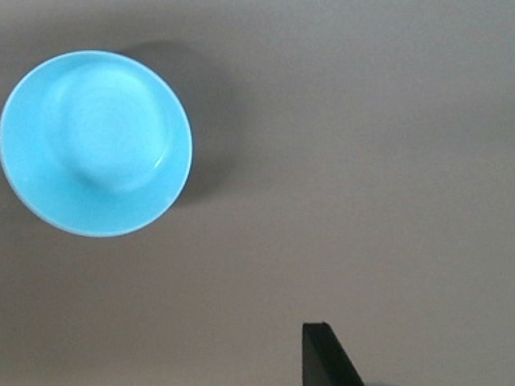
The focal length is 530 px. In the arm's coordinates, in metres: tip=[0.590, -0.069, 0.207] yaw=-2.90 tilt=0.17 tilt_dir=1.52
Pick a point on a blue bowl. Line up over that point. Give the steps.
Blue bowl: at (93, 128)
Where the gripper would land: (178, 151)
Offset right in the picture ≈ -0.061 m
Offset up in the picture ≈ 0.011 m
Picture right, in the arm's axes = (cos(yaw), sin(yaw)) = (cos(-2.90), sin(-2.90)) = (-0.971, -0.239)
Picture up, in the arm's axes = (-sin(yaw), cos(yaw)) = (0.239, -0.971)
Move = offset right × picture right + offset up × picture up = -0.061 × (-0.971, -0.239) + 0.011 × (0.239, -0.971) = (0.062, 0.004) m
Goal = tip + move = (0.590, -0.069) + (0.062, 0.004) = (0.652, -0.065) m
Length of the move = √(0.062² + 0.004²) = 0.062 m
Lined up already (within 0.02 m)? 0.062 ≥ 0.02, so no
